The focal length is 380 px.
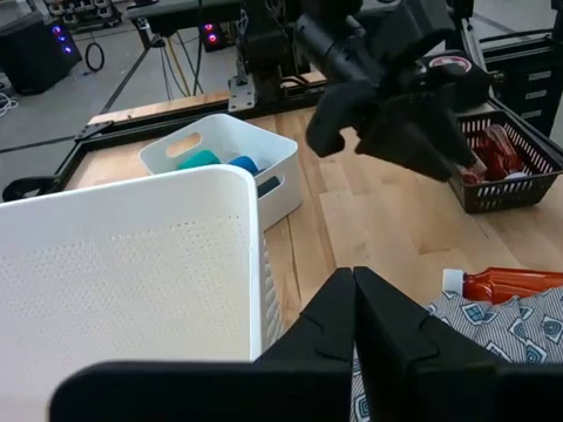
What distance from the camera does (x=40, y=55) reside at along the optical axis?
4.233 meters

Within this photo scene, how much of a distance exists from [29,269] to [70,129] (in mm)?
3712

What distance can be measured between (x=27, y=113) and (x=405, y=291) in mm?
4579

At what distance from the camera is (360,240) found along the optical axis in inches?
16.90

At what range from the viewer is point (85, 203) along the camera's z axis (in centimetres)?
18.1

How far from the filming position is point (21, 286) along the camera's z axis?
8.22 inches

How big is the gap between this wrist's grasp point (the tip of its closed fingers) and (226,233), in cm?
9.7

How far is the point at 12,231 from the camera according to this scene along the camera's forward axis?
7.38 inches

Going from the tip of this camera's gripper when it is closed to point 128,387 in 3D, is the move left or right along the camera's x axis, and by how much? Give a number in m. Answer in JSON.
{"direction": "left", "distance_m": 0.035}

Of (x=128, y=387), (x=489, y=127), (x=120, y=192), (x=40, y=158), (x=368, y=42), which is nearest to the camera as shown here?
(x=128, y=387)

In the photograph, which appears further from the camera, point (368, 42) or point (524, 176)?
point (524, 176)

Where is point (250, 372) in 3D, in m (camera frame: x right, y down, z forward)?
(-0.003, 0.015, 0.035)

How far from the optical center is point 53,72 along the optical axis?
14.366 ft

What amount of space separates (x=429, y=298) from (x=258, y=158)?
300 mm

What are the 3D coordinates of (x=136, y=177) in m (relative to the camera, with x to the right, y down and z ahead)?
(-0.242, -0.056, 0.667)

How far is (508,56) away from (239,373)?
0.887 meters

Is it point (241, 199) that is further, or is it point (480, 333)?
point (480, 333)

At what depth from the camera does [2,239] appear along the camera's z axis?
189 millimetres

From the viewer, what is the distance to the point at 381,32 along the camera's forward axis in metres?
0.316

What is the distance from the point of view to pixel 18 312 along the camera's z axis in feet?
0.720

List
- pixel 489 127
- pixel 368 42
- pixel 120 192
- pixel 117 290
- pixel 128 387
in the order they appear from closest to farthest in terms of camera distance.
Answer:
1. pixel 128 387
2. pixel 120 192
3. pixel 117 290
4. pixel 368 42
5. pixel 489 127

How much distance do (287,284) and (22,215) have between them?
26.0cm

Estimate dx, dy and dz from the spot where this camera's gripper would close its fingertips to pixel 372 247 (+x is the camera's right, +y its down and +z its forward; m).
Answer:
(0.081, 0.021, 0.309)

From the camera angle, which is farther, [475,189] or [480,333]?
[475,189]

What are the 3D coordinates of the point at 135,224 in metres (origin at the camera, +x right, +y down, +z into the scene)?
(-0.068, 0.006, 0.187)

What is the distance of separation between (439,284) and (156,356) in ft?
0.857

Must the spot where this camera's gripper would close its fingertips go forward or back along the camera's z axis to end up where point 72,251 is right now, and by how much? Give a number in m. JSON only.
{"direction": "forward", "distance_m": 0.087}
